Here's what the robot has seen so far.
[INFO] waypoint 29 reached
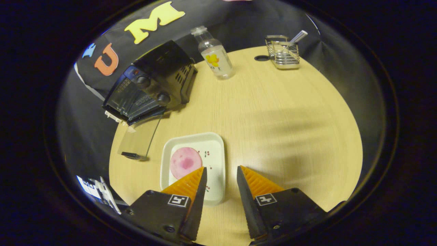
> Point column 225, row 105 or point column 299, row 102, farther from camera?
point column 225, row 105
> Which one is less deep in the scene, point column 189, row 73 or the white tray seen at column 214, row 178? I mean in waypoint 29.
the white tray seen at column 214, row 178
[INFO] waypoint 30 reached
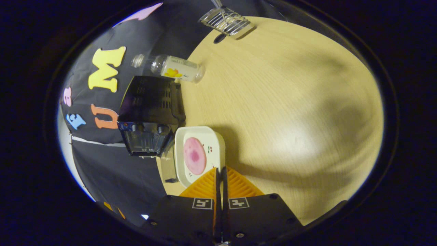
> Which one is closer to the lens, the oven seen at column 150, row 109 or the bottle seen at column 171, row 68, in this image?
the bottle
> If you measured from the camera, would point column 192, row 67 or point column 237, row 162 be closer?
point column 237, row 162
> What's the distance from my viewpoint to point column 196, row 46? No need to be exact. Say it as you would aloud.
three hundred sixty-two millimetres
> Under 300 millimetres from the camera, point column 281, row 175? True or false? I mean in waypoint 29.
true
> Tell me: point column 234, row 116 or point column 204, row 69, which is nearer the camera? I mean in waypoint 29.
point column 234, row 116
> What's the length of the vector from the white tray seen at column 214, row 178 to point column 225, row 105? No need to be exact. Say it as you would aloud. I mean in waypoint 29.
one hundred fifty-eight millimetres
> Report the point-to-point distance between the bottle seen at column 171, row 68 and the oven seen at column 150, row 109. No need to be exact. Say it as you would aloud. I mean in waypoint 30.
one hundred twenty-six millimetres
